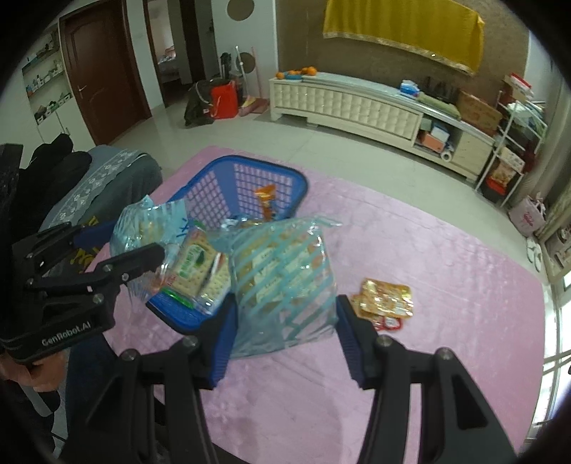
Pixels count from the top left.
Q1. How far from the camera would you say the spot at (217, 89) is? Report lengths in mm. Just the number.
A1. 1401

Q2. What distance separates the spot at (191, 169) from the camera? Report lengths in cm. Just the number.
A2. 50.1

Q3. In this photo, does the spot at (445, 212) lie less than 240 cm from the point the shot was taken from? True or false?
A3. true

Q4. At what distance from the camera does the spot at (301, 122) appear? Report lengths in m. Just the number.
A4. 1.506

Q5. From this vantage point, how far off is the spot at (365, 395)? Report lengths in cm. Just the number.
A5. 22.8

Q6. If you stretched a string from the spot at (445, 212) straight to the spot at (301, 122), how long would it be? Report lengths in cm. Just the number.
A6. 120.6

